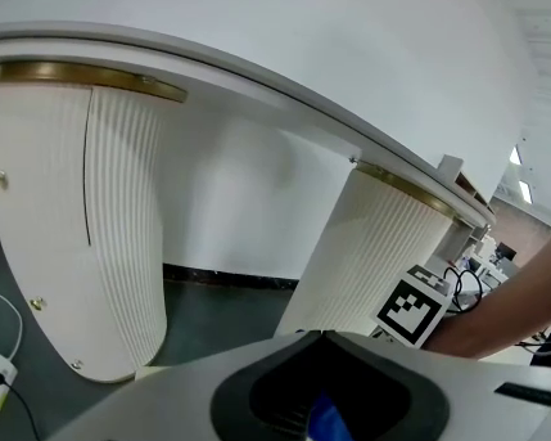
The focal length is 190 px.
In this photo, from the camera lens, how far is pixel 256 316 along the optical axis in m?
0.804

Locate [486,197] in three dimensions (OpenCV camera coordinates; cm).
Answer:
(172.6, -24.6, 103.3)

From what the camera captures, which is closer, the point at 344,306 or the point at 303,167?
the point at 344,306

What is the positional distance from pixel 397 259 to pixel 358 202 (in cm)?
15.5

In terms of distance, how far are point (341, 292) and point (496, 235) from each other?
16.713 ft

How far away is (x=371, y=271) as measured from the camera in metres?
0.390

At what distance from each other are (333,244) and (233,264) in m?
0.563

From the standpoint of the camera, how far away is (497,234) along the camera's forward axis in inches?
99.86

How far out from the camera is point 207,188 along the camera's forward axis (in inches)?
28.12

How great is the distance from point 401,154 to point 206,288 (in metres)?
0.909

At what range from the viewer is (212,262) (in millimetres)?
863

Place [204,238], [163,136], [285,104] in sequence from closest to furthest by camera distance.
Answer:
1. [285,104]
2. [163,136]
3. [204,238]

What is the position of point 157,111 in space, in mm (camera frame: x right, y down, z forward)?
(-189, -169, 275)

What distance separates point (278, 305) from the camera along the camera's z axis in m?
0.901

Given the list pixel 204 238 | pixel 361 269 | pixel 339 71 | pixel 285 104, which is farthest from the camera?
pixel 204 238

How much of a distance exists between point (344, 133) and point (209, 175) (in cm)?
57.5

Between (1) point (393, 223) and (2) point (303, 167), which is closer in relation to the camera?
(1) point (393, 223)

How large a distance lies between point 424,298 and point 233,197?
0.690 m

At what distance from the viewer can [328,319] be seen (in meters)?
0.466

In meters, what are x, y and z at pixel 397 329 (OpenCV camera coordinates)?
(0.134, 0.125, 0.170)

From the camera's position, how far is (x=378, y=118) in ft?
2.243

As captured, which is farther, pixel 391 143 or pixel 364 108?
pixel 364 108

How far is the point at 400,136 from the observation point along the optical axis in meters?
0.730
